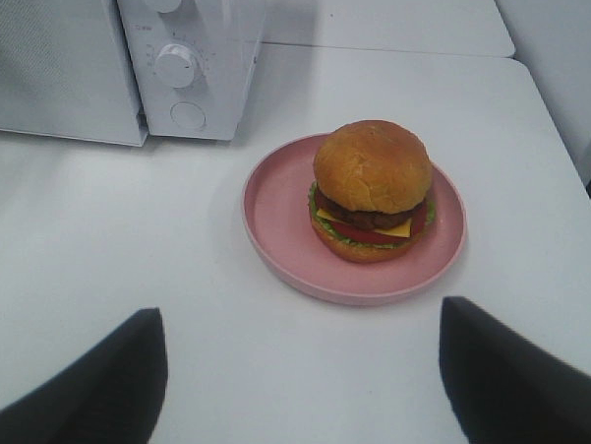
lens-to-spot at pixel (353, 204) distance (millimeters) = 402
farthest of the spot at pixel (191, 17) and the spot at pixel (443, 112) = spot at pixel (443, 112)
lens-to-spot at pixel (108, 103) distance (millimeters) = 505
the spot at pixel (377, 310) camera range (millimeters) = 416
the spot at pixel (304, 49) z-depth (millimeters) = 700
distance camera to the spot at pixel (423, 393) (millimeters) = 369
